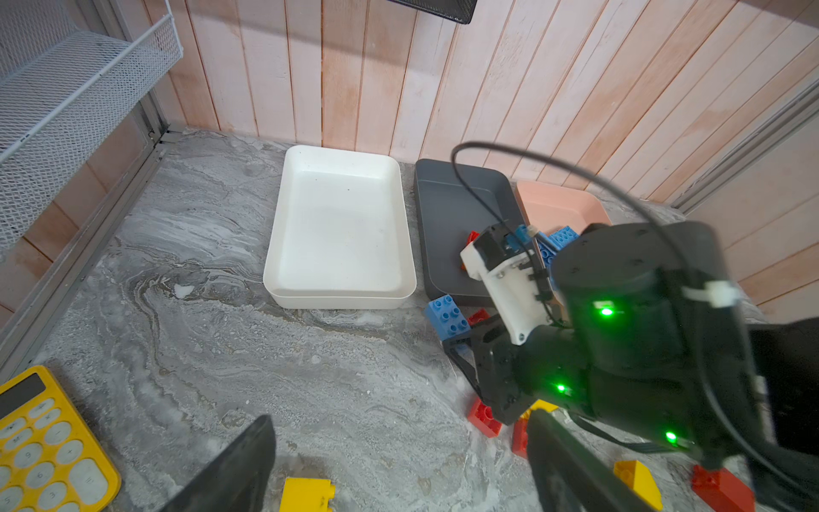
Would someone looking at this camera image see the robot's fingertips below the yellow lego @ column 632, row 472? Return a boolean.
False
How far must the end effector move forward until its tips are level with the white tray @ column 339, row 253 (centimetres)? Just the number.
32.2
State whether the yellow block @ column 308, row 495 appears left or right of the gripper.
left
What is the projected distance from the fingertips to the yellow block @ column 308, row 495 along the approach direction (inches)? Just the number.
3.0
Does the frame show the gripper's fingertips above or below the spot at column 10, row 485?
Above
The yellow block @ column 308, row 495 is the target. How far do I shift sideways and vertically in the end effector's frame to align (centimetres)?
left 7.7, down 18.5
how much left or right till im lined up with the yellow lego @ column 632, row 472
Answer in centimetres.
right 25.6
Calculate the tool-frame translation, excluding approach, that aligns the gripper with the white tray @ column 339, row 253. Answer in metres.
left 0.085, down 0.087
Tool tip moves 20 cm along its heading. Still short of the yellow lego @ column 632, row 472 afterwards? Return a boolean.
False
